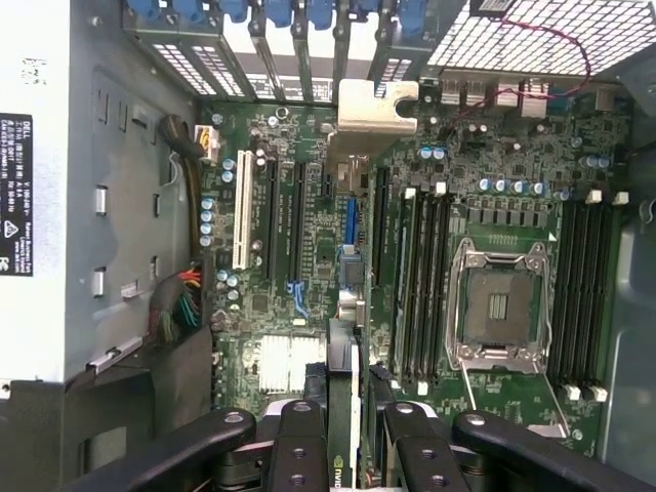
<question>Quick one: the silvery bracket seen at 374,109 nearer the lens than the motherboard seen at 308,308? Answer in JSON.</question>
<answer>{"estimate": true}</answer>
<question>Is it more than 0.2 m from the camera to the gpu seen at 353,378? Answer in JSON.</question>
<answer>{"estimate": false}</answer>
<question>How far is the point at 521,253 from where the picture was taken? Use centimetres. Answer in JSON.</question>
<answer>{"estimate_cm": 30.6}</answer>
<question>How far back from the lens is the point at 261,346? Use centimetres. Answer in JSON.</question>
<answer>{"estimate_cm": 30.7}</answer>
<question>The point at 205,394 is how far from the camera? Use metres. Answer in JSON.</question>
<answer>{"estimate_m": 0.279}</answer>
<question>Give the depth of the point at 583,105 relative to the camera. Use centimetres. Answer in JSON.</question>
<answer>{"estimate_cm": 29.4}</answer>
